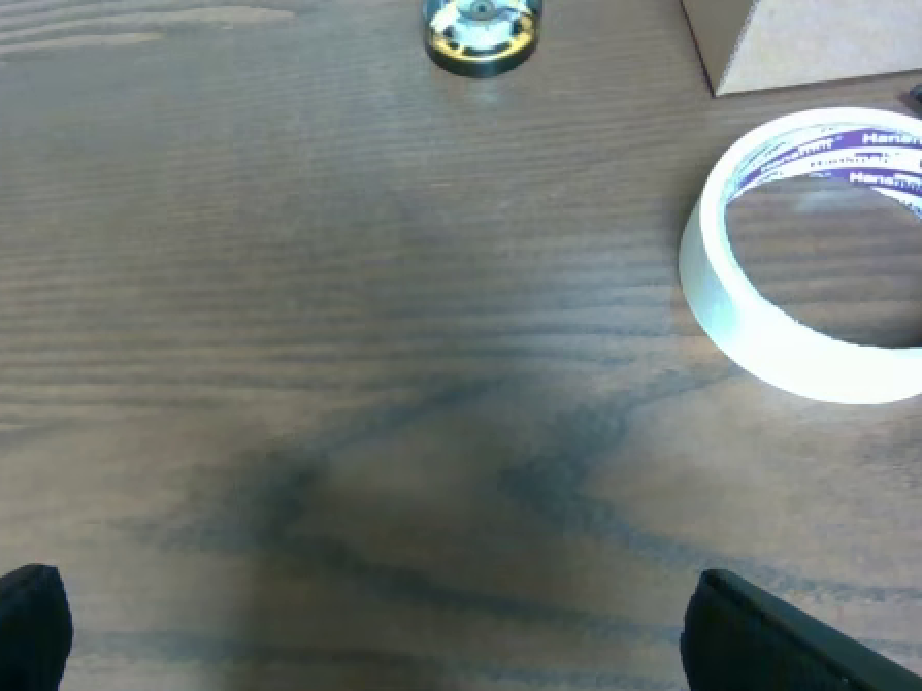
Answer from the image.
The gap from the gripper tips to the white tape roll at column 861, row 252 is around 20.9 cm.
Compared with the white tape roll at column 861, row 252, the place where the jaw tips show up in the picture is lower.
